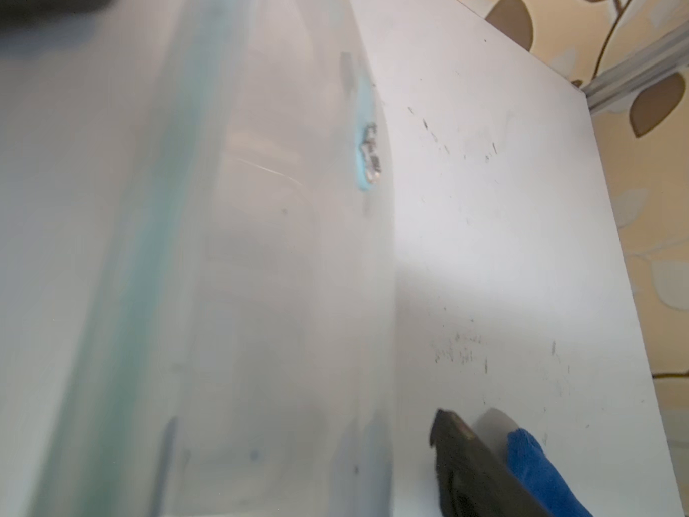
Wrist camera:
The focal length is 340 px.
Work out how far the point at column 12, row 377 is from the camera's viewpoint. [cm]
13.5
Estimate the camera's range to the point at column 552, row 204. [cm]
46.4
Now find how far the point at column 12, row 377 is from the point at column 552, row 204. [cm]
53.6
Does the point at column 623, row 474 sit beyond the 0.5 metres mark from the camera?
No.
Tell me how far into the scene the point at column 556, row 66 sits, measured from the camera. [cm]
59.6
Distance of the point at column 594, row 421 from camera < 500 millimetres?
Yes.
